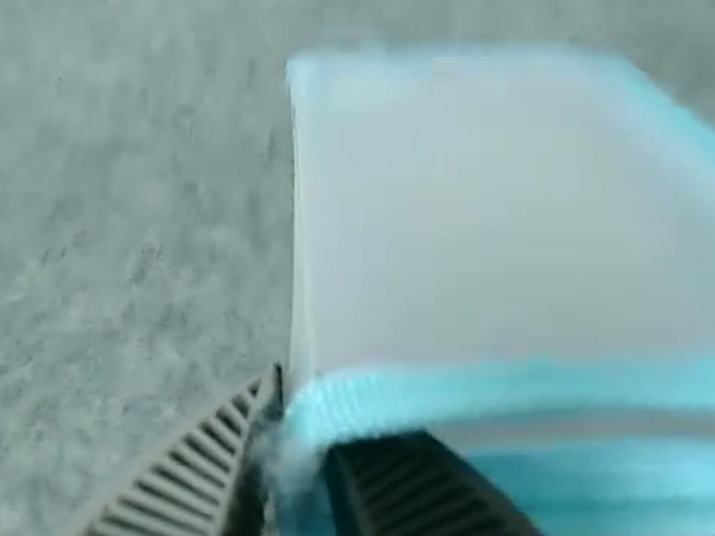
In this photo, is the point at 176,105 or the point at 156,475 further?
the point at 176,105

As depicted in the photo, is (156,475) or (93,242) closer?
(156,475)

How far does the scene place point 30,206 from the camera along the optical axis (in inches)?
10.79

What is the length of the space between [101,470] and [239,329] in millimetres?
60

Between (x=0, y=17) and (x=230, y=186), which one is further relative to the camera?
(x=0, y=17)

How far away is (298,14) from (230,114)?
76 millimetres

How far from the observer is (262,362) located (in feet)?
0.72

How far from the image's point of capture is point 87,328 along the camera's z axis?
235 millimetres

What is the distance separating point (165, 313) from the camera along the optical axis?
0.23 metres

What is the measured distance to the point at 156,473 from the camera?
0.10m

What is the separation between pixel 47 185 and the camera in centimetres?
28.0

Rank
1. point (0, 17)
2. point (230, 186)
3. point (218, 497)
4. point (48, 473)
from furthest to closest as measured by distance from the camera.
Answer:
point (0, 17)
point (230, 186)
point (48, 473)
point (218, 497)

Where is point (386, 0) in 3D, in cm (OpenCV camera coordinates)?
(1.4, -13.1, 33.5)

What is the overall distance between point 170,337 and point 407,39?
17.7cm

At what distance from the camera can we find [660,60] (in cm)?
28.7

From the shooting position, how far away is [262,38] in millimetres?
327

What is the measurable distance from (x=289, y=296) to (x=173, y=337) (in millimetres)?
41

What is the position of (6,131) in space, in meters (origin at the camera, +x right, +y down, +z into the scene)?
(-0.156, -0.061, 0.304)

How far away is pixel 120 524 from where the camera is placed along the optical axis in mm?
88

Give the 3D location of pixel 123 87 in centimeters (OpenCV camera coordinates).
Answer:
(-10.8, -8.3, 31.5)

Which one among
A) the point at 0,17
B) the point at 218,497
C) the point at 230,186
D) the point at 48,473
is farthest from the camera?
the point at 0,17

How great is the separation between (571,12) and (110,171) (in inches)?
8.58

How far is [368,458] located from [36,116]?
270mm
